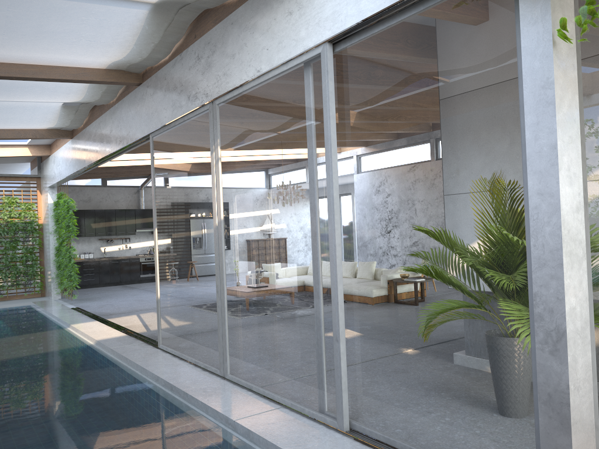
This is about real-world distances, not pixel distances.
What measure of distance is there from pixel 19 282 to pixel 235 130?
10544 mm

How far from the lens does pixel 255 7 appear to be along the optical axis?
173 inches

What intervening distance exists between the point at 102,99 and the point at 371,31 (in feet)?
18.6

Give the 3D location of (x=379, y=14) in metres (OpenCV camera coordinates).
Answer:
(0.50, -1.30, 3.21)

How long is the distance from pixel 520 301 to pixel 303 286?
1.74 m

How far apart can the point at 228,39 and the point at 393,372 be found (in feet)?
10.8

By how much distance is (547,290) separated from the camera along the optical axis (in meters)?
2.37

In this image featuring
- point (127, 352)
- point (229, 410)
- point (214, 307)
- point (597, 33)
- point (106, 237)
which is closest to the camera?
point (597, 33)

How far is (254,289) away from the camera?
4572 mm

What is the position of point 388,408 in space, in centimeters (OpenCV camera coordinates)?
(57, 120, 336)

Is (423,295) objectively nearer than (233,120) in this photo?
Yes

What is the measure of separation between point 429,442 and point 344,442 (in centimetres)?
61

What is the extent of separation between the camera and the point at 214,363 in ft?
17.3

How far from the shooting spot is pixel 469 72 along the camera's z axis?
9.13 feet

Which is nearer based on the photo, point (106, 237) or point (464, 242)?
point (464, 242)

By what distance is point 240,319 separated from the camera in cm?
480

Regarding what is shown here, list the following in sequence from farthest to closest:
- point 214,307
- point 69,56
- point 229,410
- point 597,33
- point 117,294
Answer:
point 117,294, point 69,56, point 214,307, point 229,410, point 597,33

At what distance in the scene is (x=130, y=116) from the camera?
7.23 metres

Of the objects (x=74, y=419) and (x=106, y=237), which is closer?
(x=74, y=419)

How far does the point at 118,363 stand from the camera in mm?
6113

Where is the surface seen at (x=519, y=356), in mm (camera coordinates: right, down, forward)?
(1100, 662, 2590)

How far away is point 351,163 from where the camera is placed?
359cm

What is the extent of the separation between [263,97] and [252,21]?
2.24 feet
